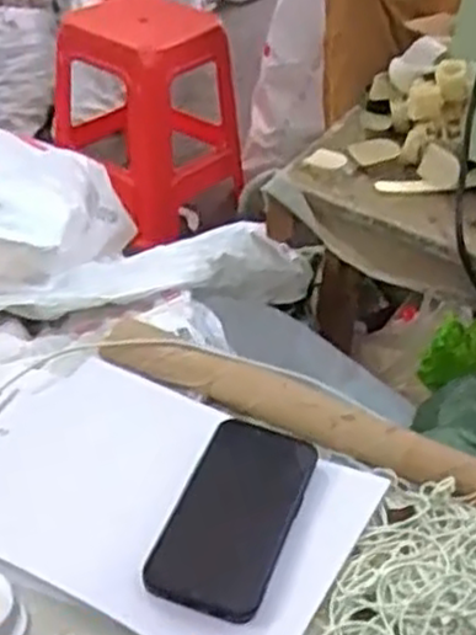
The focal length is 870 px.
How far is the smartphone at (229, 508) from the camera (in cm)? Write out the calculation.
Edge pixels: (266, 427), (193, 609)
True size across the line of sight: about 12.9 cm
Size in the image = sqrt((266 - 193)^2 + (609 - 427)^2) = 196 px
Depth = focal length * true size / size in the image = 870 * 12.9 / 196 = 57.3 cm
